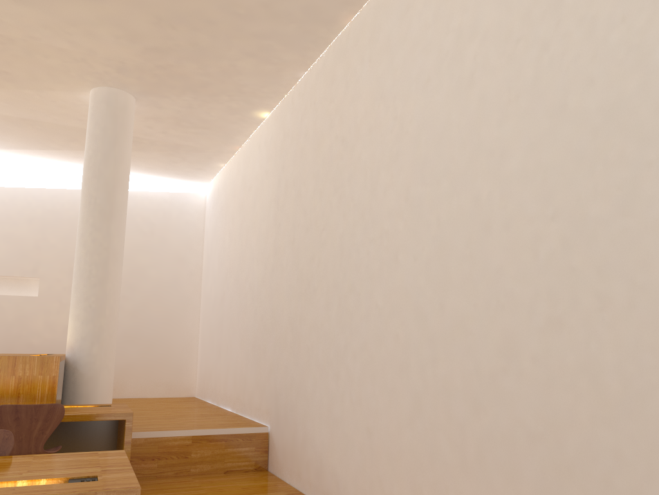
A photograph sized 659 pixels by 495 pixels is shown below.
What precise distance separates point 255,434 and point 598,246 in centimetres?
387

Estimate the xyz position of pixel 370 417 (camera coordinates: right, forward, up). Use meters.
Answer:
(0.24, 3.41, -1.02)

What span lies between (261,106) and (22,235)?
434cm

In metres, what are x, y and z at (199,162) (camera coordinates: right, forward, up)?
(-1.77, 7.78, 1.15)

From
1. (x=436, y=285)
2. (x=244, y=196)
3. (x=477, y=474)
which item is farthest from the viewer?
(x=244, y=196)

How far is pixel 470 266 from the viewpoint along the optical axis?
104 inches

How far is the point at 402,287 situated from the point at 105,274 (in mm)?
3206

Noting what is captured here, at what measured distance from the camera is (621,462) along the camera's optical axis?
1.83 meters

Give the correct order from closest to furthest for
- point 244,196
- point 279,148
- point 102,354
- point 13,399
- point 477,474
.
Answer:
point 477,474
point 13,399
point 102,354
point 279,148
point 244,196

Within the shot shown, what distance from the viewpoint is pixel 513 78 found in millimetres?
2464

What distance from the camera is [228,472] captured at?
494cm

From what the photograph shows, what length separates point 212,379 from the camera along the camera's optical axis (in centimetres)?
754

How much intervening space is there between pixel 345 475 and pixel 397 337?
1097 mm

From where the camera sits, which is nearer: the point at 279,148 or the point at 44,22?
the point at 44,22

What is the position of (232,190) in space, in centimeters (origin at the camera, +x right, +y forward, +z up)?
(-126, 737, 74)

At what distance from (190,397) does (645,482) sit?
7.34 m

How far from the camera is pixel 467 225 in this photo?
2679 mm

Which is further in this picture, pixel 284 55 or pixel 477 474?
pixel 284 55

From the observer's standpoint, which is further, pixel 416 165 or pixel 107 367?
pixel 107 367

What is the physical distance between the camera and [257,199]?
6.19 metres

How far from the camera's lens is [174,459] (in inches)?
188

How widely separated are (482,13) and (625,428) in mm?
1913

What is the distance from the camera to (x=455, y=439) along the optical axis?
103 inches
